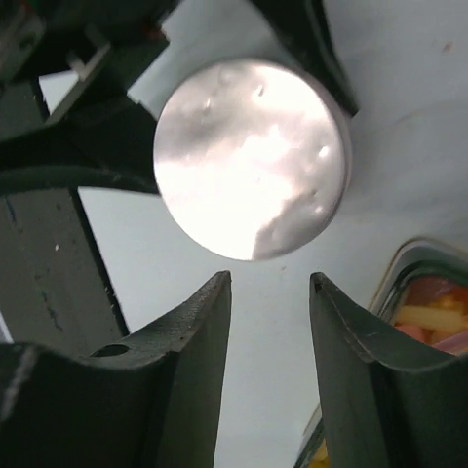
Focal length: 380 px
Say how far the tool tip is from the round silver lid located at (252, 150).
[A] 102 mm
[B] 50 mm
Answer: B
